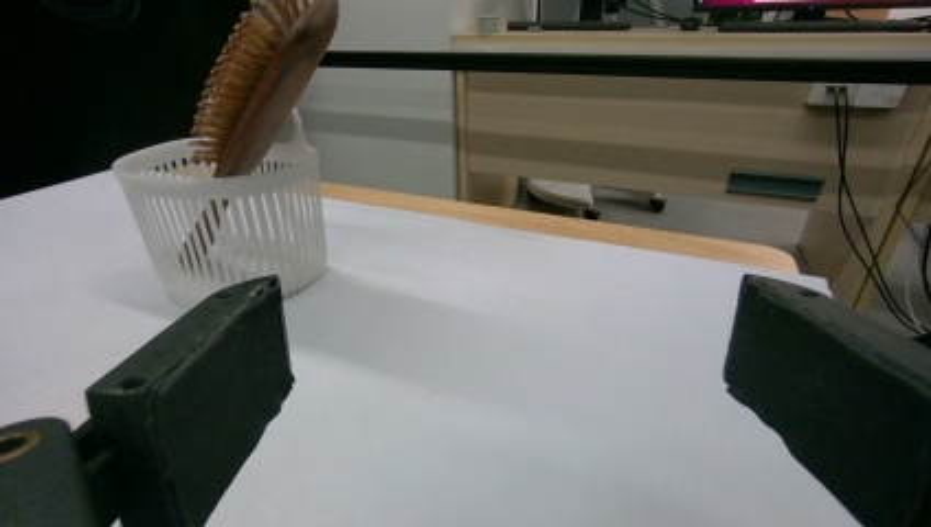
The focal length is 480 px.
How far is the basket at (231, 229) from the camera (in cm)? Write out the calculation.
Physical size ≈ 12.0 cm
Opposite edges: (144, 239), (319, 196)
Size in pixels = sqrt((319 - 144)^2 + (239 - 196)^2) = 180 px
Depth = focal length * physical size / size in pixels = 480 * 12.0 / 180 = 32.0 cm
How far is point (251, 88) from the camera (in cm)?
25.7
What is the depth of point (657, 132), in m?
1.304
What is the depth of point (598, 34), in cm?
129.2
